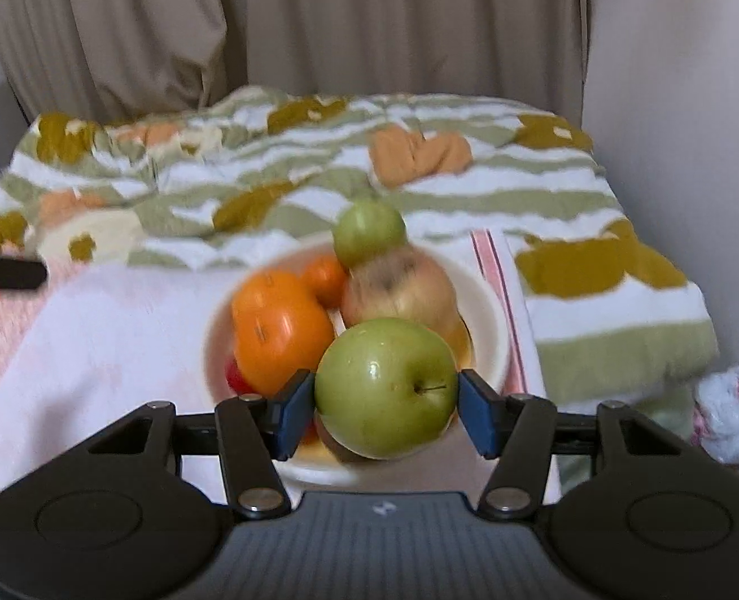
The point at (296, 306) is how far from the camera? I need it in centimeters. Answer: 23
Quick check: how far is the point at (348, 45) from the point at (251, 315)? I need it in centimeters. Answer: 126
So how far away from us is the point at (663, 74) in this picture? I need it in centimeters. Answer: 63
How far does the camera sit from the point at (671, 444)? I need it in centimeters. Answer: 7
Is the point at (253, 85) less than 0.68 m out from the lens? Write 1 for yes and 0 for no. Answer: 0
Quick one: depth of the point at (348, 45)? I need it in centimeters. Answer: 118
